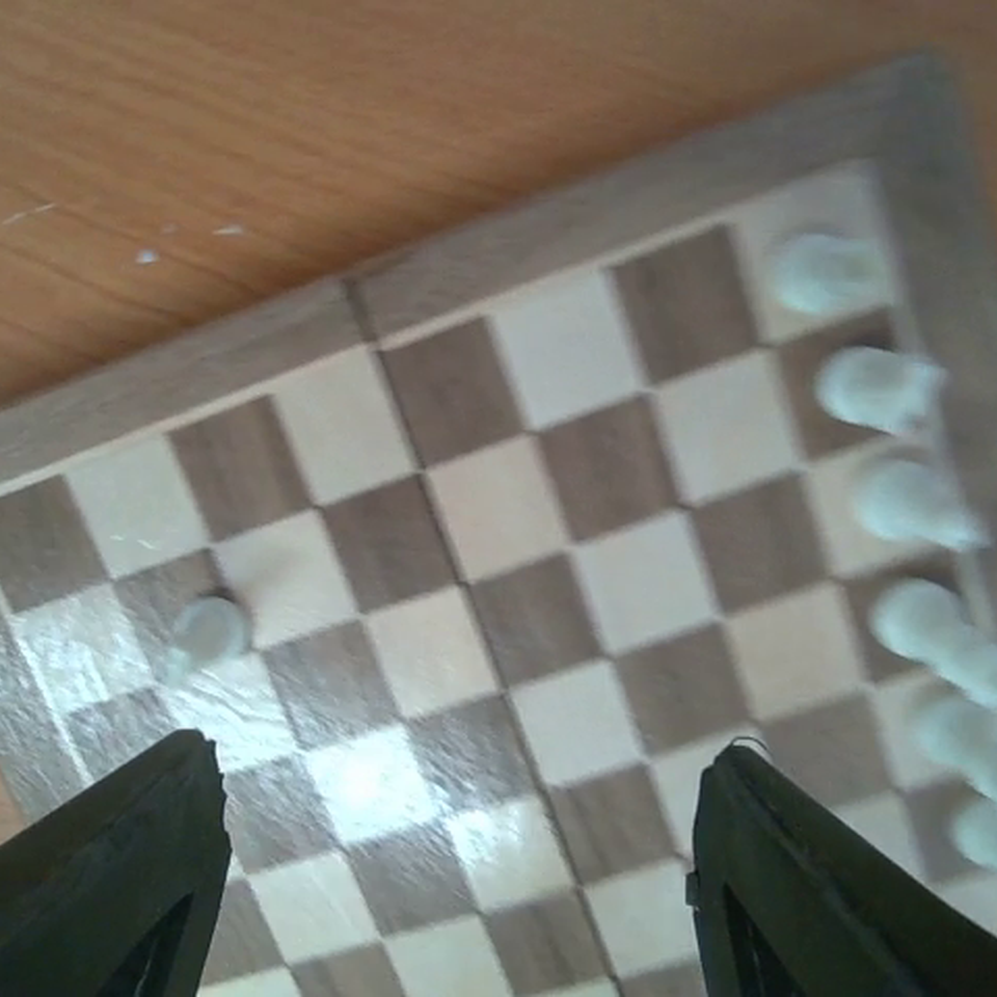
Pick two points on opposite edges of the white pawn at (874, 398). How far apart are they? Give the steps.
Actual size ≈ 1.7 cm
Endpoints: (867, 427), (886, 350)
Apparent size = sqrt((886 - 867)^2 + (427 - 350)^2) = 79 px
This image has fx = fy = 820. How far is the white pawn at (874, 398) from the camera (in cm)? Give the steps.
Depth = focal length * actual size / apparent size = 820 * 1.7 / 79 = 17.6 cm
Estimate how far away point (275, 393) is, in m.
0.201
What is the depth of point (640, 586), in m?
0.205
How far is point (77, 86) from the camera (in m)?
0.214
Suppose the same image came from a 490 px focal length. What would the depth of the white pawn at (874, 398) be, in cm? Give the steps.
Depth = focal length * actual size / apparent size = 490 * 1.7 / 79 = 10.5 cm
